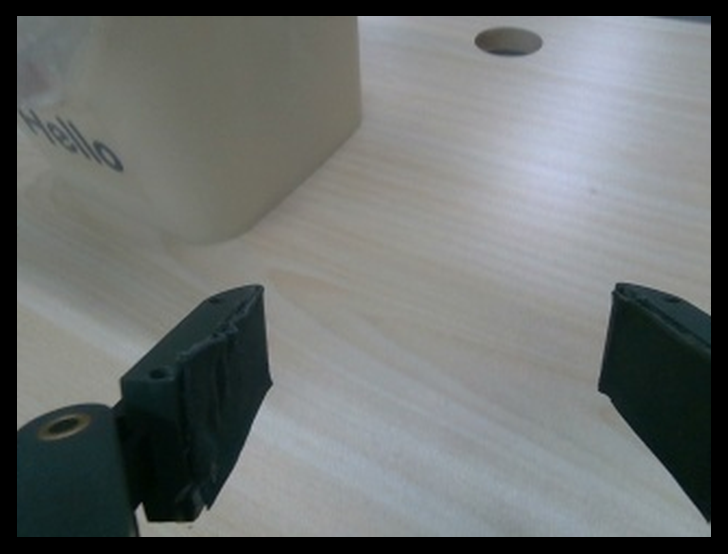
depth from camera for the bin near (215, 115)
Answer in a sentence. Its depth is about 190 millimetres.
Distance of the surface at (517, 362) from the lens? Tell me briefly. Looks like 178 millimetres.
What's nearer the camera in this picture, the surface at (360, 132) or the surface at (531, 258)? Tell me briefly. the surface at (531, 258)
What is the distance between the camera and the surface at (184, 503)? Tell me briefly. About 70 millimetres.
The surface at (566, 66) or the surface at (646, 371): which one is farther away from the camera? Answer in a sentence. My answer is the surface at (566, 66).
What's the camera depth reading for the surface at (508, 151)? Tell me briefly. Looks like 259 millimetres.
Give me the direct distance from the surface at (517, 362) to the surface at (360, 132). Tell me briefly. Close to 170 millimetres.
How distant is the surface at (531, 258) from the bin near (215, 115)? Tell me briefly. approx 147 millimetres
